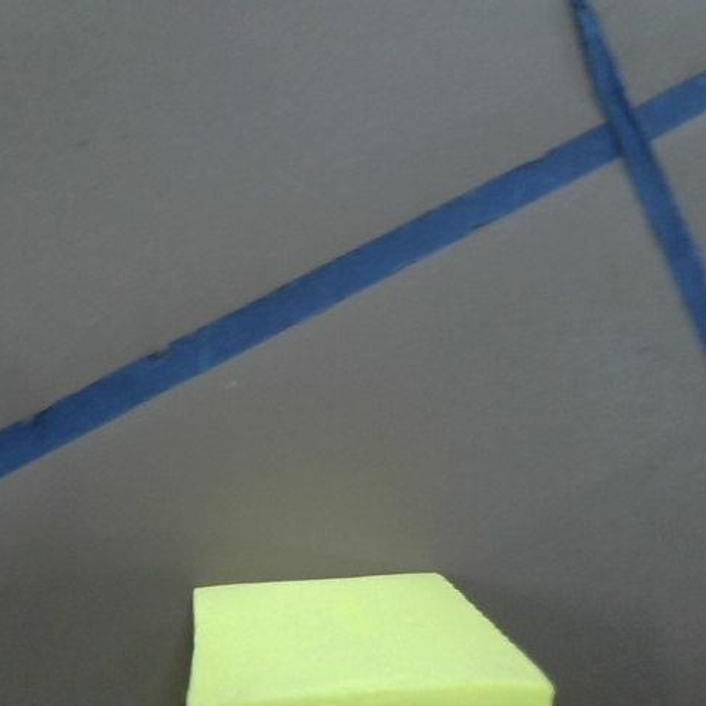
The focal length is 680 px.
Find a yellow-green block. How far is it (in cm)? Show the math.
Location: (371, 640)
Opposite edges: (196, 639), (506, 639)
Size in the image = 506 − 196 = 310 px
Physical size ≈ 6.1 cm
Depth = focal length × physical size / size in the image = 680 × 6.1 / 310 = 13.4 cm
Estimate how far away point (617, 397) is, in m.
0.183
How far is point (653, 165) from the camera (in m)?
0.184
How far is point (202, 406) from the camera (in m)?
0.167
